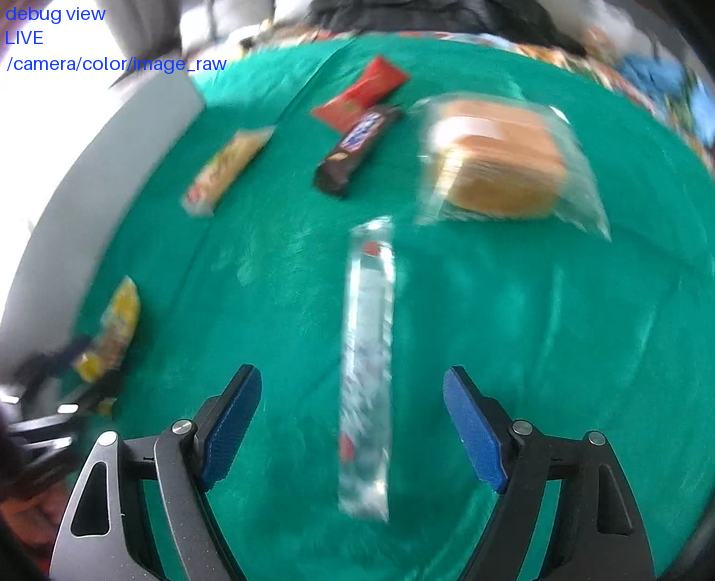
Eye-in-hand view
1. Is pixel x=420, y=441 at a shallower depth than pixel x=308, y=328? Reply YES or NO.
YES
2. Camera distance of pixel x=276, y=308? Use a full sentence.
Along the camera's viewing axis, pixel x=276, y=308 is 15.7 centimetres out.
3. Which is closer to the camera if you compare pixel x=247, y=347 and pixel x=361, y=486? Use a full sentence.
Between pixel x=247, y=347 and pixel x=361, y=486, the one more in the foreground is pixel x=361, y=486.
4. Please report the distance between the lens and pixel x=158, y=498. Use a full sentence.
Pixel x=158, y=498 sits 11.6 centimetres from the camera.
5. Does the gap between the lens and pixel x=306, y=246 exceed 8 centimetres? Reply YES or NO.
YES
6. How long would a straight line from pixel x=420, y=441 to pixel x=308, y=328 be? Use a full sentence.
The actual distance between pixel x=420, y=441 and pixel x=308, y=328 is close to 8.3 centimetres.
